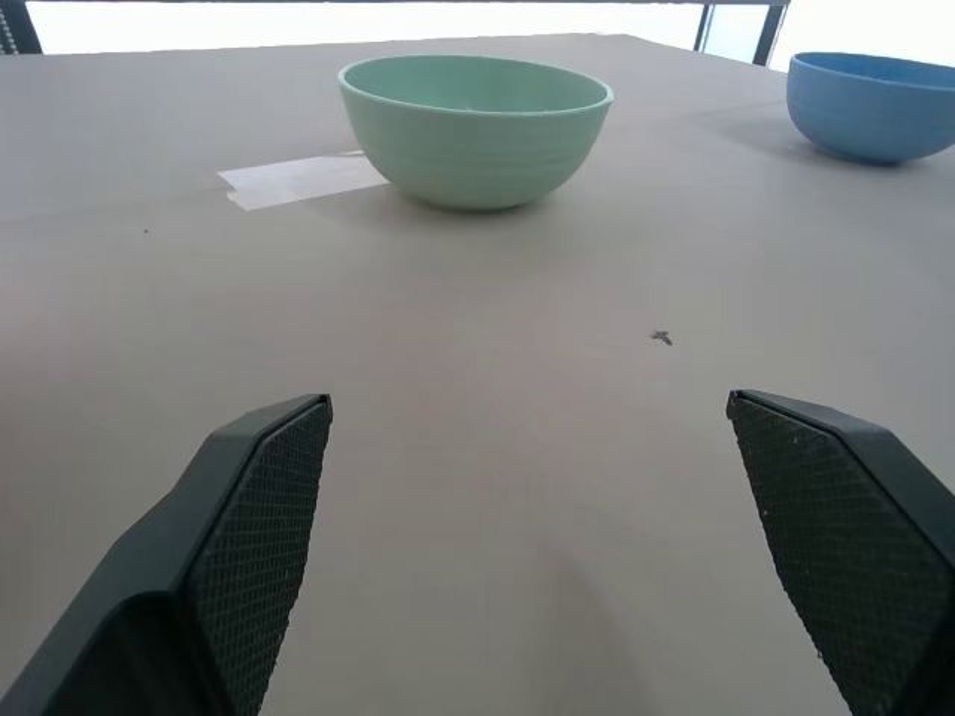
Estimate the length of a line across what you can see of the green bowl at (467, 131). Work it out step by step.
Actual size ~ 11.6 cm
Edges: (350, 121), (592, 143)
Size in pixels = sqrt((592 - 350)**2 + (143 - 121)**2) = 243 px
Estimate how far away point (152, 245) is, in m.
0.27
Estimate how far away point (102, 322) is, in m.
0.22
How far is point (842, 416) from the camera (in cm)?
8.2
